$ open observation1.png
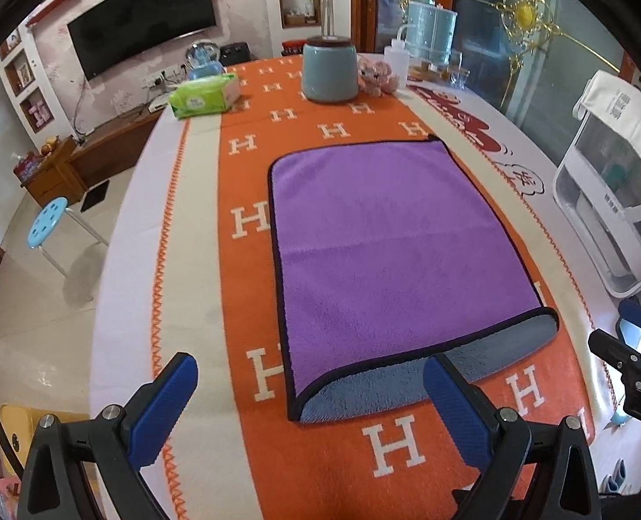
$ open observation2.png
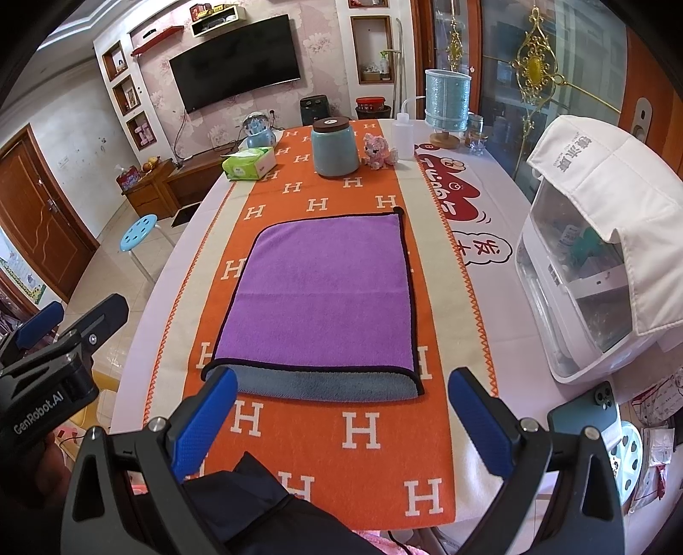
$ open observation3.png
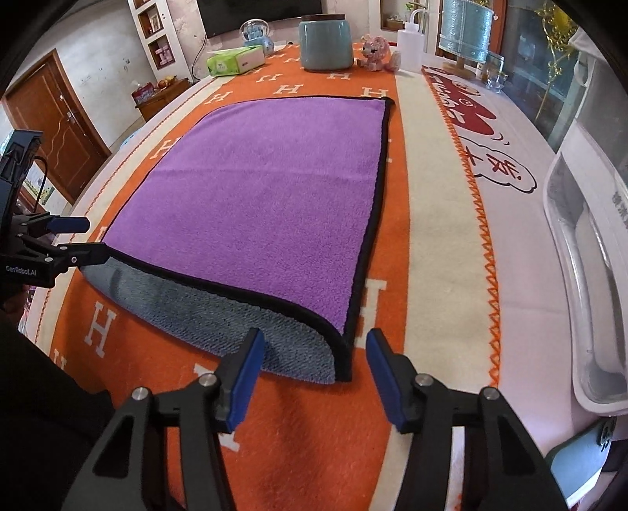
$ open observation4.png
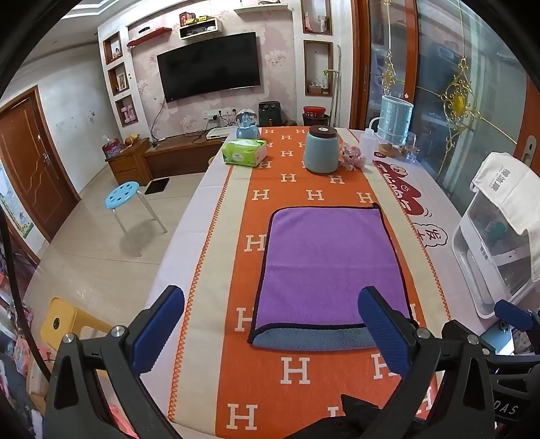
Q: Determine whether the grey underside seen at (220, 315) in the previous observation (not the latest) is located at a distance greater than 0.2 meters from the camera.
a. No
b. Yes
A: a. No
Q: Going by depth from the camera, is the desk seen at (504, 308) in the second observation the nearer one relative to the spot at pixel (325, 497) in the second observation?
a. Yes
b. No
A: b. No
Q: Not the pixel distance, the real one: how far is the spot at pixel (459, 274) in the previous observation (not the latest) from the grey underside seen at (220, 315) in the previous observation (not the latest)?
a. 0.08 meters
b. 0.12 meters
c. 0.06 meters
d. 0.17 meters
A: d. 0.17 meters
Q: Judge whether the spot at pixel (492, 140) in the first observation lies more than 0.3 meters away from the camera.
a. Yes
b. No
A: a. Yes
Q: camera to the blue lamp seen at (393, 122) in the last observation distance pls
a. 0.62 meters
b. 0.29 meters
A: a. 0.62 meters
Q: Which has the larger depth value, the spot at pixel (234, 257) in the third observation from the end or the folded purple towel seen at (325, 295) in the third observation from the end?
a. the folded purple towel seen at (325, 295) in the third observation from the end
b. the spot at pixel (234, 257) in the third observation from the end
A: b. the spot at pixel (234, 257) in the third observation from the end
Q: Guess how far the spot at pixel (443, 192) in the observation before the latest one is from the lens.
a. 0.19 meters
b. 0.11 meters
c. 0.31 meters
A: a. 0.19 meters
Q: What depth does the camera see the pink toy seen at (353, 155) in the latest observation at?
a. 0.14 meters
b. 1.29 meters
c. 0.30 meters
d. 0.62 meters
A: d. 0.62 meters
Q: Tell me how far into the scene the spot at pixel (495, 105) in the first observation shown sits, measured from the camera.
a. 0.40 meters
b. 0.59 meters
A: b. 0.59 meters
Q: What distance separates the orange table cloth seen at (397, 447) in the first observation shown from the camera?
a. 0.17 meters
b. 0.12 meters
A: a. 0.17 meters
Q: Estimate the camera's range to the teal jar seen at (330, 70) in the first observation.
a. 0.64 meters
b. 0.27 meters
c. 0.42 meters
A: c. 0.42 meters
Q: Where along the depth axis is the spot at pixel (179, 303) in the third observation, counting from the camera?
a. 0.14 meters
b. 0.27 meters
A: a. 0.14 meters
